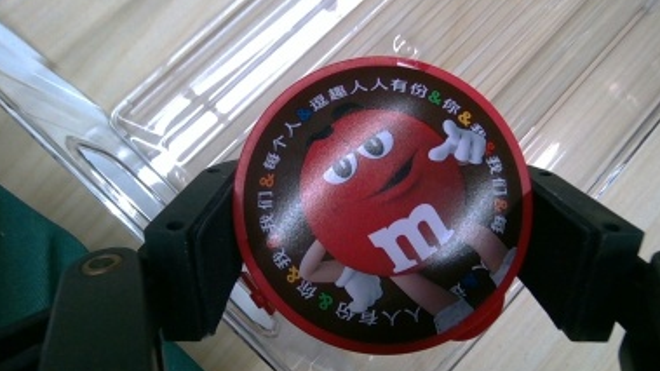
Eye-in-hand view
Width of the round red candy tin at (383, 199) please. Report lengths in millimeters. Tell me briefly.
Maybe 66 mm.
Estimate the camera's range to the round red candy tin at (383, 199). Report lengths in millimeters. Tell me briefly.
Depth: 83 mm.
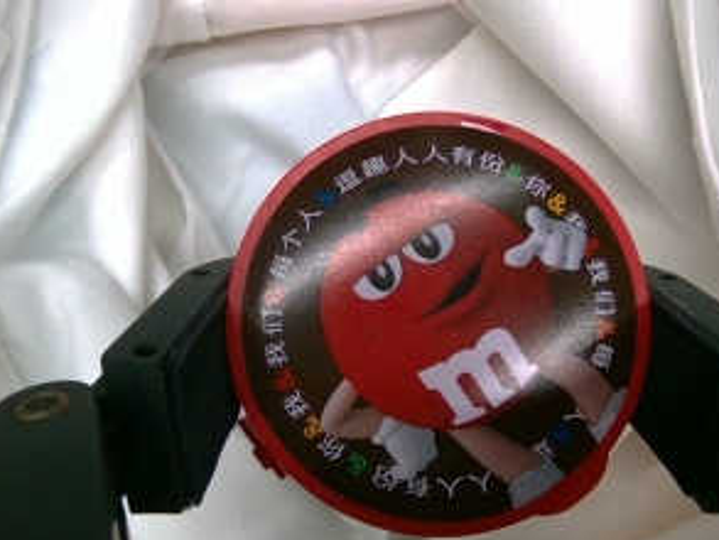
Estimate the camera's range to the round red candy tin at (438, 308). Report lengths in millimeters. Tell me briefly.
Depth: 84 mm.
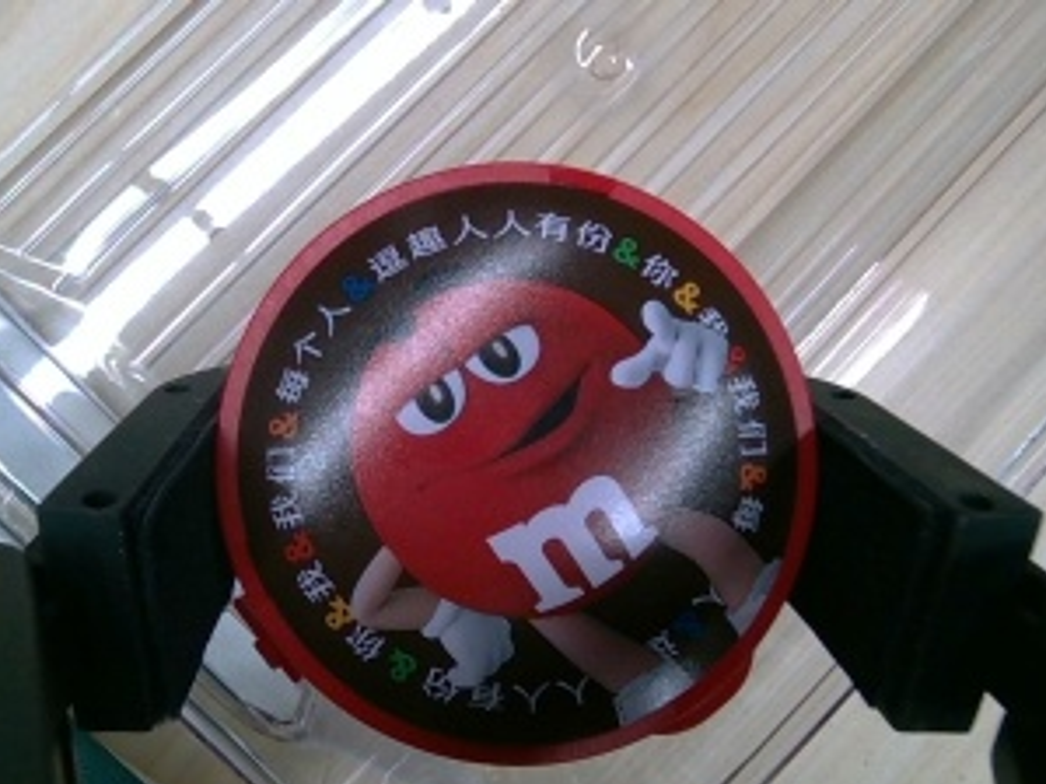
Estimate the camera's range to the round red candy tin at (519, 460). Report lengths in millimeters. Tell me briefly.
Depth: 82 mm.
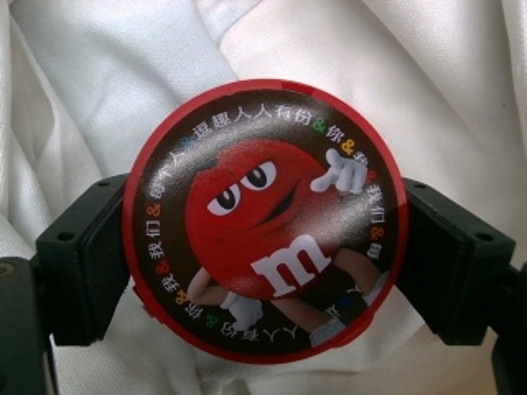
Estimate the camera's range to the round red candy tin at (265, 213). Report lengths in millimeters. Tell me briefly.
Depth: 77 mm.
